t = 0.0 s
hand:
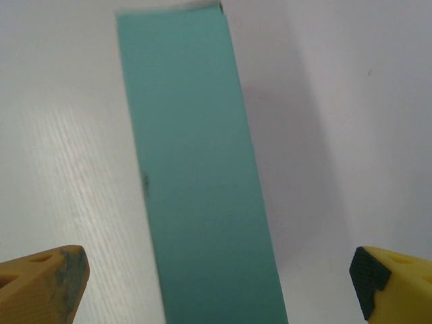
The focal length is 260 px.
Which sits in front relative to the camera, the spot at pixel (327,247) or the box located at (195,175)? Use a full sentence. Of the spot at pixel (327,247) and the box located at (195,175), nearest the camera position is the box located at (195,175).
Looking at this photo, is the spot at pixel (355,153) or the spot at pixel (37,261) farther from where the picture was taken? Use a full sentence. Depth comparison of the spot at pixel (355,153) and the spot at pixel (37,261): the farther is the spot at pixel (355,153).
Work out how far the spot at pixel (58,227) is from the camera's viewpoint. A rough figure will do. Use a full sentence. The camera sees the spot at pixel (58,227) at a depth of 20 centimetres.
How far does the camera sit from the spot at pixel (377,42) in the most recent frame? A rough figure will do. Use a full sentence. The camera sees the spot at pixel (377,42) in the most recent frame at a depth of 21 centimetres.
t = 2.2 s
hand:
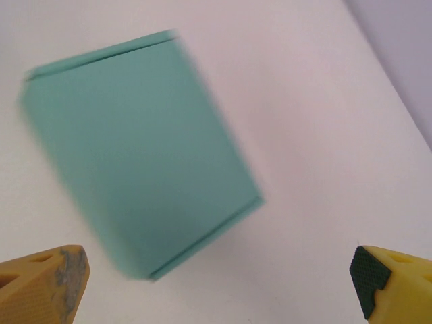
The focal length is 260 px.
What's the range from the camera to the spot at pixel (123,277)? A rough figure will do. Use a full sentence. The camera depth at the spot at pixel (123,277) is 19 centimetres.
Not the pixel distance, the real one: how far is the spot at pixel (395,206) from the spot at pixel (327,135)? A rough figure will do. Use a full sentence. Measured in 3D, the distance from the spot at pixel (395,206) to the spot at pixel (327,135) is 15 centimetres.
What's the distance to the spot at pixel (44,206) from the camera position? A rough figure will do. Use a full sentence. The photo places the spot at pixel (44,206) at a depth of 18 centimetres.
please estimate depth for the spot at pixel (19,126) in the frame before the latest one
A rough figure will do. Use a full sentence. The distance between the lens and the spot at pixel (19,126) in the frame before the latest one is 20 centimetres.
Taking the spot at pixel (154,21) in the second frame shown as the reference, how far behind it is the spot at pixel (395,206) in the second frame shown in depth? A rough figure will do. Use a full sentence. From the camera, the spot at pixel (395,206) in the second frame shown is more distant than the spot at pixel (154,21) in the second frame shown by 11 centimetres.
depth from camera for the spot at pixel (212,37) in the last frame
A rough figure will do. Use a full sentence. Along the camera's viewing axis, the spot at pixel (212,37) in the last frame is 27 centimetres out.
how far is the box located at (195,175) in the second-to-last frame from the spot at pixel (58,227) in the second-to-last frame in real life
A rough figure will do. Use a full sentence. The actual distance between the spot at pixel (58,227) in the second-to-last frame and the box located at (195,175) in the second-to-last frame is close to 16 centimetres.
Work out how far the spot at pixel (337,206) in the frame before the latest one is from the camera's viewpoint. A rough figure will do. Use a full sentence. The camera is separated from the spot at pixel (337,206) in the frame before the latest one by 20 centimetres.
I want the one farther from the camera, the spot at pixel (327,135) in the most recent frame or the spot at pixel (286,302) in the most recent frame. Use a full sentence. Comparing the spot at pixel (286,302) in the most recent frame and the spot at pixel (327,135) in the most recent frame, the more distant object is the spot at pixel (327,135) in the most recent frame.
